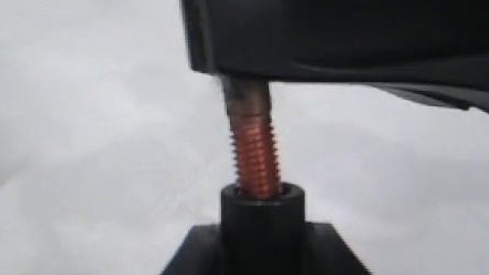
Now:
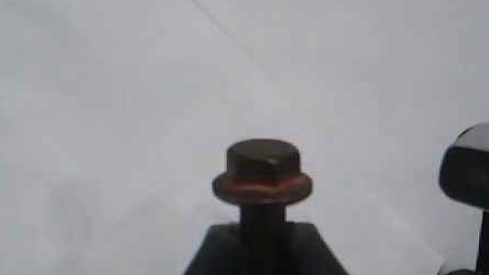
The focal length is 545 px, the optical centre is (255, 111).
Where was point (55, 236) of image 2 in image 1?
[142, 184]
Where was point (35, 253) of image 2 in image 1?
[126, 203]
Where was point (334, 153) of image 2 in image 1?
hidden
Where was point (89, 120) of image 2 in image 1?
[152, 71]
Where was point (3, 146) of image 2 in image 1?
[74, 114]
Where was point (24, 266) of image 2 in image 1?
[118, 217]
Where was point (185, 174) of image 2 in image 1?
hidden
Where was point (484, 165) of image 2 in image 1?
moved
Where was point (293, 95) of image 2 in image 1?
out of view
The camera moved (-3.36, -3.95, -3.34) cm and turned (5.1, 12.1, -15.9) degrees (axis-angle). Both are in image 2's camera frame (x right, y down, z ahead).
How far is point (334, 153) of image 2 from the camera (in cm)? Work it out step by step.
Match in image 1: hidden, so can't triangulate
Depth by eye ≈ 72.4 cm
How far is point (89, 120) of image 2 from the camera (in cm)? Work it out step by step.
Match in image 1: (152, 71)
Lens distortion: small
Corrected for the turn = (152, 71) rotated by (-5.1, -12.1, 15.9) degrees = (38, 73)
Shift in x = 38 − 89 = -51 px
Pixels from centre = 38 − 255 = -217 px
Depth = (focal length × move right − pixels from centre × move ahead) / shift = (545 × (-3.36) − (-217) × (-3.34)) / (-51) = (-1831.2 − 724.78) / (-51) = -2555.98 / (-51) = 50.1 cm
